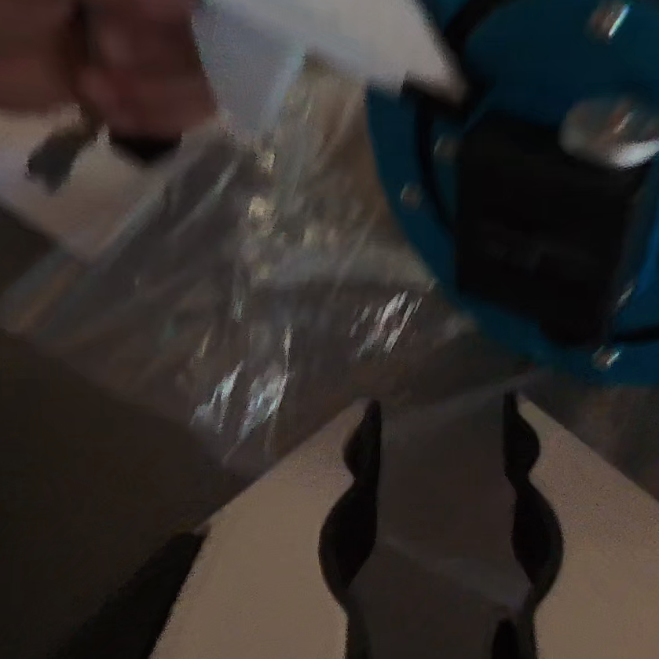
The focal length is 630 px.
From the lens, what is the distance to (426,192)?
18.1 cm

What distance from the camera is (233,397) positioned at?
229 millimetres

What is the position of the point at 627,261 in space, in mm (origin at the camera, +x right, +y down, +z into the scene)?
(63, -14, 129)

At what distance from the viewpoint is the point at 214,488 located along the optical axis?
0.696ft

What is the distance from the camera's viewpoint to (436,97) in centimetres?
15.4

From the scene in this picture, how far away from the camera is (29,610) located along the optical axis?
0.687ft

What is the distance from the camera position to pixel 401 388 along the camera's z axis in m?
0.21

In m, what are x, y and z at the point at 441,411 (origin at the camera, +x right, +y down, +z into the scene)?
(0.037, 0.028, 0.200)

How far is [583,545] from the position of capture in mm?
81

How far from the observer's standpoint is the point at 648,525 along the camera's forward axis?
0.08 m

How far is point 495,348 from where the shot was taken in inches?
8.12

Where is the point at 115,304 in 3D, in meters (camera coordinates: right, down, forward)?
(-0.078, -0.005, 0.269)
